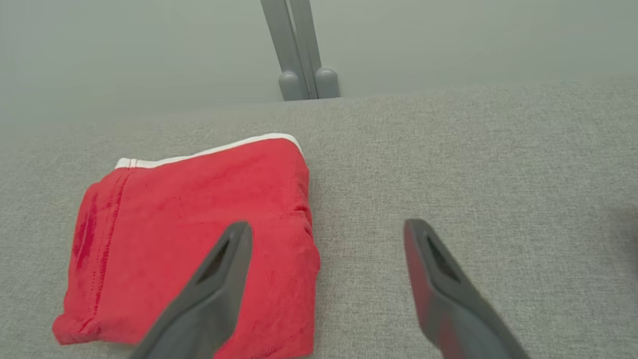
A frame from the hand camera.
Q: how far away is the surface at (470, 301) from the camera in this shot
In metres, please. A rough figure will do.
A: Approximately 0.08 metres.
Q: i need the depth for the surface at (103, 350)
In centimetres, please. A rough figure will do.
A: Approximately 24 centimetres.
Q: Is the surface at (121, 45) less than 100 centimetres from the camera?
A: Yes.
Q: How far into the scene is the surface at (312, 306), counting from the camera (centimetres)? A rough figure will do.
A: Approximately 22 centimetres.
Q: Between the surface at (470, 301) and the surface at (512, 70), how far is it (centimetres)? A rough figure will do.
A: Approximately 67 centimetres.
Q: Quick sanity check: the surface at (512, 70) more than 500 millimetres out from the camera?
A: Yes.
